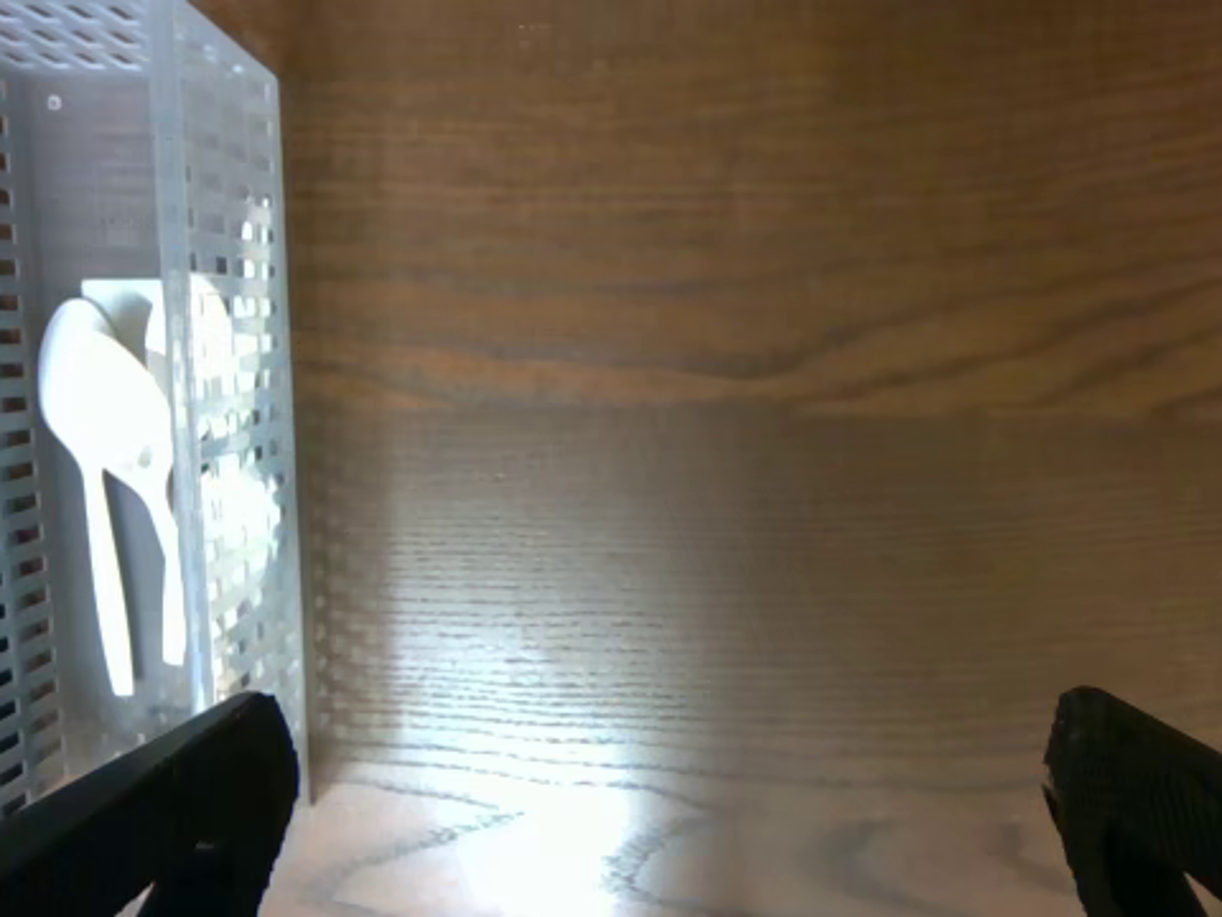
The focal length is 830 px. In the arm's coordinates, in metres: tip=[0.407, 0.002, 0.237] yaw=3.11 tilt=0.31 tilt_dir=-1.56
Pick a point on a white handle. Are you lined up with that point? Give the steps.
White handle: at (105, 556)
Where the gripper would land: (665, 468)
Offset right in the picture ≈ -0.237 m
Offset up in the picture ≈ -0.041 m
Picture right, in the arm's axes = (cos(yaw), sin(yaw)) = (cos(3.11), sin(3.11)) = (-1.000, 0.032)
Picture up, in the arm's axes = (-sin(yaw), cos(yaw)) = (-0.032, -1.000)
Move = offset right × picture right + offset up × picture up = -0.237 × (-1.000, 0.032) + (-0.041) × (-0.032, -1.000) = (0.238, 0.033) m
Target = tip + move = (0.407, 0.002) + (0.238, 0.033) = (0.645, 0.035) m
Length of the move = √(0.238² + 0.033²) = 0.240 m
Lined up (within 0.02 m)? 0.240 ≥ 0.02, so no
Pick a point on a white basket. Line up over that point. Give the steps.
White basket: at (64, 154)
Where the gripper would land: (665, 468)
Offset right in the picture ≈ -0.242 m
Offset up in the picture ≈ 0.124 m
Picture right, in the arm's axes = (cos(yaw), sin(yaw)) = (cos(3.11), sin(3.11)) = (-1.000, 0.032)
Picture up, in the arm's axes = (-sin(yaw), cos(yaw)) = (-0.032, -1.000)
Move = offset right × picture right + offset up × picture up = -0.242 × (-1.000, 0.032) + 0.124 × (-0.032, -1.000) = (0.238, -0.132) m
Target = tip + move = (0.407, 0.002) + (0.238, -0.132) = (0.645, -0.130) m
Length of the move = √(0.238² + (-0.132)²) = 0.272 m
Lined up before moving (within 0.02 m)? 0.272 ≥ 0.02, so no
